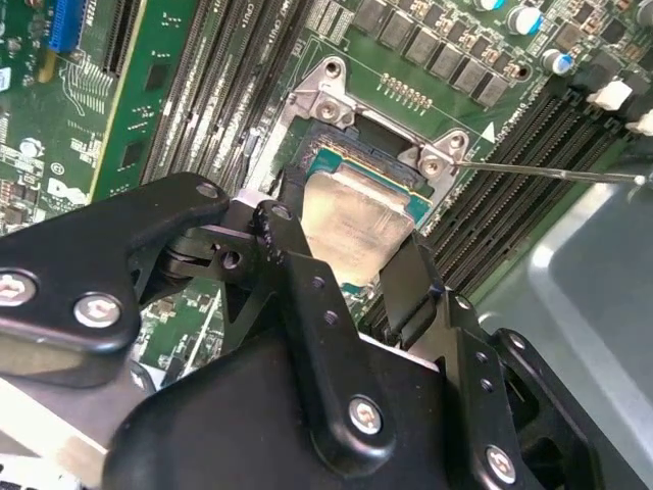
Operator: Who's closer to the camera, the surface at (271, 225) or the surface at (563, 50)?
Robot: Looks like the surface at (271, 225).
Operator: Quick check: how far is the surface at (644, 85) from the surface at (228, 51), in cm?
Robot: The distance is about 14.8cm.
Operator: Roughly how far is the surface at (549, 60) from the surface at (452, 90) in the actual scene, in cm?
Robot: Best guess: 3.3cm.
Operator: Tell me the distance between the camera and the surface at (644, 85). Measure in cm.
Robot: It's about 14.2cm away.
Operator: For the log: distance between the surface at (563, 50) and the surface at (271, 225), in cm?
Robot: I get 12.3cm.
